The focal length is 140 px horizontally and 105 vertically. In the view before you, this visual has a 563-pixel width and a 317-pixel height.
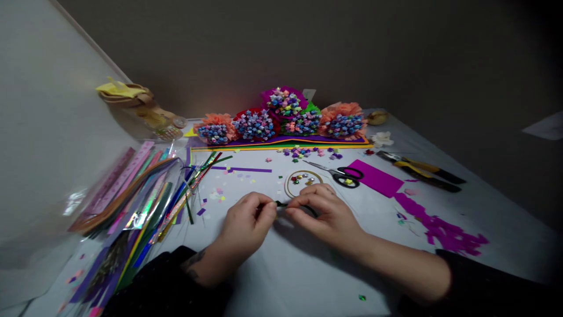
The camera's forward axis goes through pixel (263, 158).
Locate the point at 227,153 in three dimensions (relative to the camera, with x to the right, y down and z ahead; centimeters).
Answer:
(-9.8, -1.8, 37.9)

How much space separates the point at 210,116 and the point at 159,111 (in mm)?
110

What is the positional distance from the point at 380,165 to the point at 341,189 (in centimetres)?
13.5

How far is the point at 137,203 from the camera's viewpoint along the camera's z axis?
0.27 m

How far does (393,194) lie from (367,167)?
0.282 feet

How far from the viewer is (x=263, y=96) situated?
13.56 inches

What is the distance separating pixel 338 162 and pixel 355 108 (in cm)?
18.1

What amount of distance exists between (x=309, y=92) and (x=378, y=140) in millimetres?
273

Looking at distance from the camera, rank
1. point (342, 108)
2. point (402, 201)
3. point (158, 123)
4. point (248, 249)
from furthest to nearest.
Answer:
point (158, 123) > point (342, 108) > point (402, 201) > point (248, 249)

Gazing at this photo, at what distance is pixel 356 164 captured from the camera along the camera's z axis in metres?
0.33

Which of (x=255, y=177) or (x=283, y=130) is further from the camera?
(x=283, y=130)

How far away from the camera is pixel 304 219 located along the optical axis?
18.7 cm

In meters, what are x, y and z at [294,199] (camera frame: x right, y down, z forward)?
(0.045, 0.080, 0.204)

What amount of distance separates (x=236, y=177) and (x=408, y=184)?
37.6 cm

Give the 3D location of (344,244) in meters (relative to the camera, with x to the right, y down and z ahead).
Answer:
(0.097, 0.137, 0.165)

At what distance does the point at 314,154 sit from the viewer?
35.9 cm

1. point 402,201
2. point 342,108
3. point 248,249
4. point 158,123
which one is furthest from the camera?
point 158,123

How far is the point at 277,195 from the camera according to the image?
294 mm

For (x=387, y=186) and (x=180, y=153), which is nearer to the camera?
(x=387, y=186)

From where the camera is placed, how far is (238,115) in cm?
35.2

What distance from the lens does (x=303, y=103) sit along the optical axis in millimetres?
338

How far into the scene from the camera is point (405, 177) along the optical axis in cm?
30.8

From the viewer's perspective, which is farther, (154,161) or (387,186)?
(154,161)
